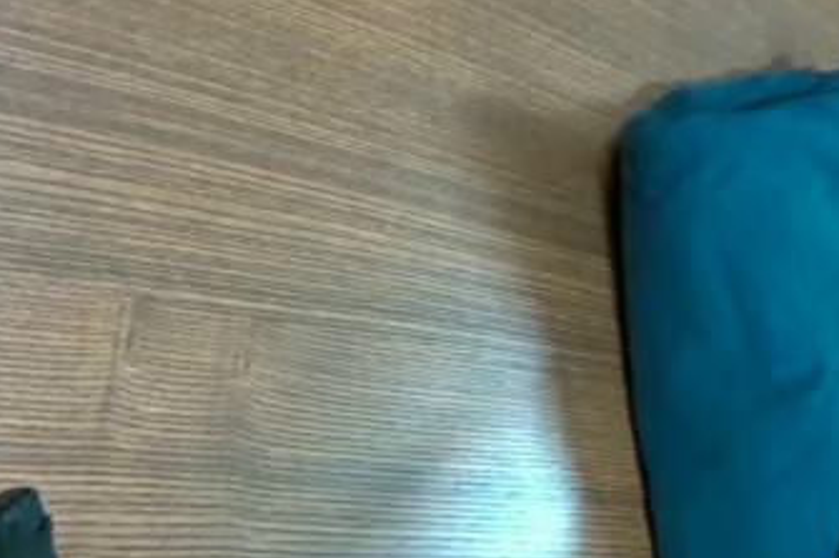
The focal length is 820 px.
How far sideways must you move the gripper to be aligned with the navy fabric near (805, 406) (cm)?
right 13.4 centimeters
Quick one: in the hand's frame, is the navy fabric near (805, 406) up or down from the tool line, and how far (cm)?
down 11.9 centimeters
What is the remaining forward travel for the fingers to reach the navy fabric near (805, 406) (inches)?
approx. 7.0 inches
